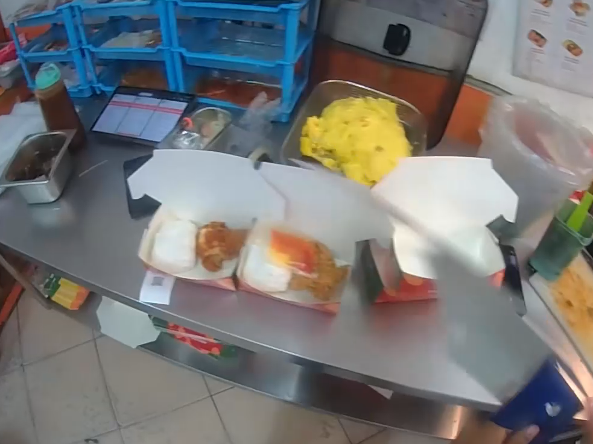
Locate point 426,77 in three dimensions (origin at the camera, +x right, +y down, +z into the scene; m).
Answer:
(0.333, -0.389, 0.883)

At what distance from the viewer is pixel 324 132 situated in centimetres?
78.8

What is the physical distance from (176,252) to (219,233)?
0.09m

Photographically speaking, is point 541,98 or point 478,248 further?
point 541,98

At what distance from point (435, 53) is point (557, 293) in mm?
640

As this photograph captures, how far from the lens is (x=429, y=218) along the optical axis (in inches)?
24.03

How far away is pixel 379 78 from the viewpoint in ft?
3.08

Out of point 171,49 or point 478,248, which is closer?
point 478,248

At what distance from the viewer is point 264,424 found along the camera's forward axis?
122.0 cm

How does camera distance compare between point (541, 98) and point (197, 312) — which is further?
point (541, 98)

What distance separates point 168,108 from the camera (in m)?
0.86

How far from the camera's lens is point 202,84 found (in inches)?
38.87

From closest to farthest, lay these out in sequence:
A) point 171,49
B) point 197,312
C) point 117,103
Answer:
point 197,312 < point 171,49 < point 117,103

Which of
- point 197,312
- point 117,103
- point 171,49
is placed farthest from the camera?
point 117,103

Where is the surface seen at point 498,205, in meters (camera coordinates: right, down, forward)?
(0.352, -0.037, 0.584)

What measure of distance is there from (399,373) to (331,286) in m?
0.19

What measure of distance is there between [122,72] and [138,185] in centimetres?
65.3

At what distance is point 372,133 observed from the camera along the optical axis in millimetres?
756

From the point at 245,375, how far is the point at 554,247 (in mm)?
1045

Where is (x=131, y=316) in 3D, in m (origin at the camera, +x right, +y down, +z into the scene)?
(-0.638, 0.345, 1.289)

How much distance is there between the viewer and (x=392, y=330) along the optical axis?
60.3 centimetres

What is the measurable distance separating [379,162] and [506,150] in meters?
0.26

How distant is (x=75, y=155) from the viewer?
2.717 ft
